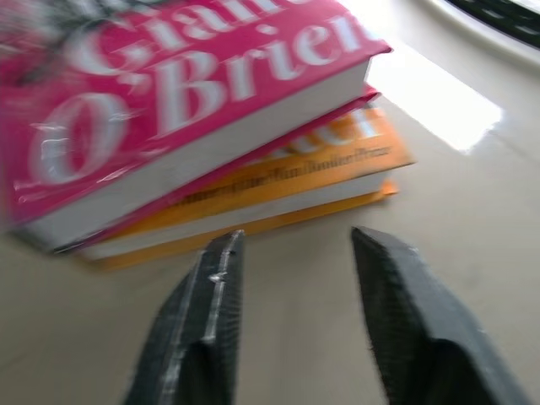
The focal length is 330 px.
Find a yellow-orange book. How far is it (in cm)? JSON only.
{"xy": [334, 169], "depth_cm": 14.1}
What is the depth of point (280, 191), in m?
0.134
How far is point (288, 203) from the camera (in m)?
0.140
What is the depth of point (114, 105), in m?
0.115
